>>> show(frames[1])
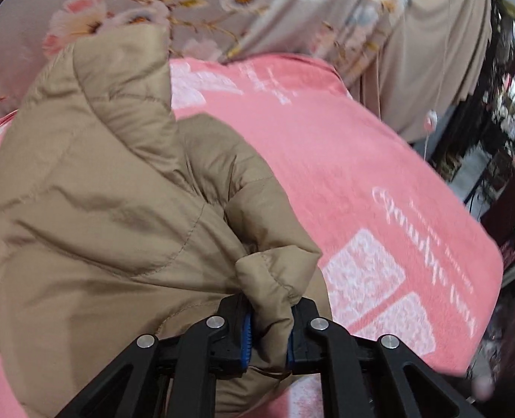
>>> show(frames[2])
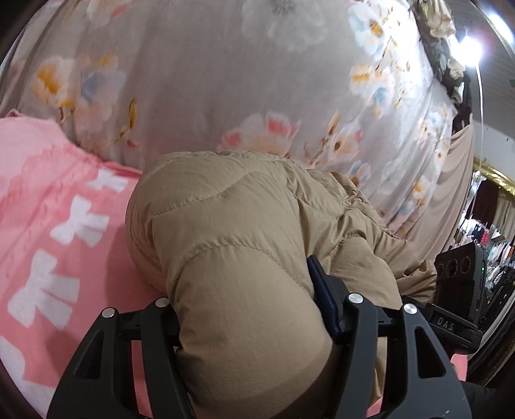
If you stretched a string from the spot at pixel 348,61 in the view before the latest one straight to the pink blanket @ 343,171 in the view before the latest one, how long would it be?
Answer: 60.7 centimeters
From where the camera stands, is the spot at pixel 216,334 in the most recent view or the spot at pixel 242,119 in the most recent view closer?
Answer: The spot at pixel 216,334 in the most recent view
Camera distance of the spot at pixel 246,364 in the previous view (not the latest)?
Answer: 6.3 centimeters
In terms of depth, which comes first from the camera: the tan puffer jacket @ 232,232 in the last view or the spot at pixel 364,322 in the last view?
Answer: The spot at pixel 364,322 in the last view
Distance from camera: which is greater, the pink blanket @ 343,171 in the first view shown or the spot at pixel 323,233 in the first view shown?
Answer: The pink blanket @ 343,171 in the first view shown
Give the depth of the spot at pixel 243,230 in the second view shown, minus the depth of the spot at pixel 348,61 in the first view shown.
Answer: -58.0 centimeters
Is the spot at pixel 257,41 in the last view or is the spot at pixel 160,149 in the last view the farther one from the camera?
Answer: The spot at pixel 160,149 in the last view
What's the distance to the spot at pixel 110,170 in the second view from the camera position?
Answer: 37.2 centimeters
